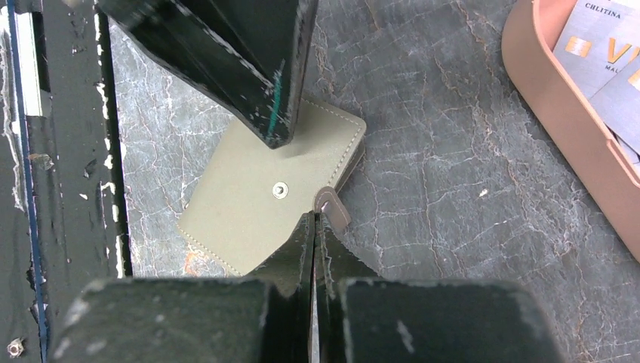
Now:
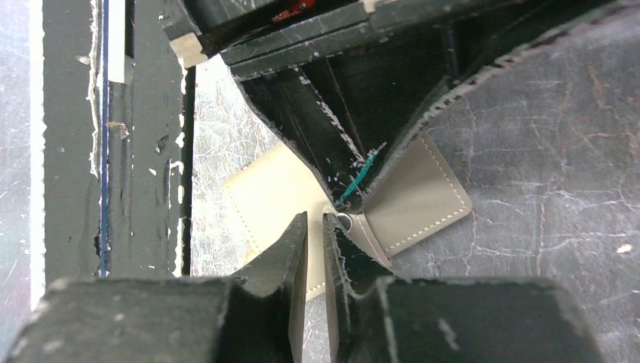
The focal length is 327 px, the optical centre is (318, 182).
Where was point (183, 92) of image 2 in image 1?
[106, 117]
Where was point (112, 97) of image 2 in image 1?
[30, 130]
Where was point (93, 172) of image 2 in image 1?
[18, 206]
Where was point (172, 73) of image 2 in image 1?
[92, 101]
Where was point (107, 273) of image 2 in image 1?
[45, 306]
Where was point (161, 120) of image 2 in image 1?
[87, 146]
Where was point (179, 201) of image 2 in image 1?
[114, 220]
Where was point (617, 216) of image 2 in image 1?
[474, 169]
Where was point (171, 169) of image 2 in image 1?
[103, 191]
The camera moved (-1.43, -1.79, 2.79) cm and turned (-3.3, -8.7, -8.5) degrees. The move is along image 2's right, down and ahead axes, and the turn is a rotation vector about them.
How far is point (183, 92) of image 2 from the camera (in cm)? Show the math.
In image 1: (106, 117)
Lens distortion: small
Corrected for the turn = (106, 117) rotated by (3.3, 8.7, 8.5) degrees = (180, 78)
Shift in y = 78 - 92 = -14 px
Pixels from centre = 78 - 182 = -104 px
Depth = (focal length * move down - pixels from centre * move ahead) / shift = (327 * (-1.79) - (-104) * 2.79) / (-14) = (-585.33 - (-290.16)) / (-14) = -295.17 / (-14) = 21.1 cm
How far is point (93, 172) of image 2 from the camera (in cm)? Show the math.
In image 1: (18, 206)
Lens distortion: small
Corrected for the turn = (18, 206) rotated by (3.3, 8.7, 8.5) degrees = (100, 149)
Shift in y = 149 - 172 = -23 px
Pixels from centre = 149 - 182 = -33 px
Depth = (focal length * move down - pixels from centre * move ahead) / shift = (327 * (-1.79) - (-33) * 2.79) / (-23) = (-585.33 - (-92.07)) / (-23) = -493.26 / (-23) = 21.4 cm
